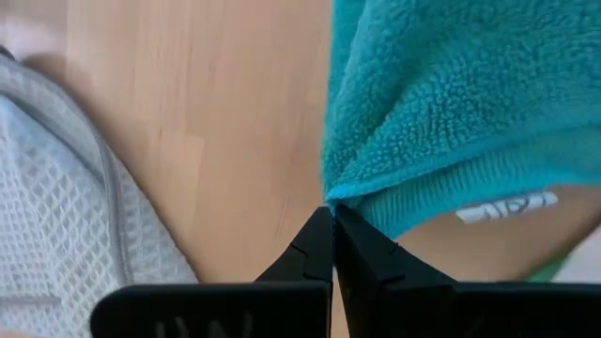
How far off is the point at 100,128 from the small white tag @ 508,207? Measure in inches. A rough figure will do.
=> 8 inches
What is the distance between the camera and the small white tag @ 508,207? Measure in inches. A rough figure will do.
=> 5 inches
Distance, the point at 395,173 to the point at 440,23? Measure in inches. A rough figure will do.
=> 2 inches
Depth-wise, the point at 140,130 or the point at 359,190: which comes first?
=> The point at 359,190
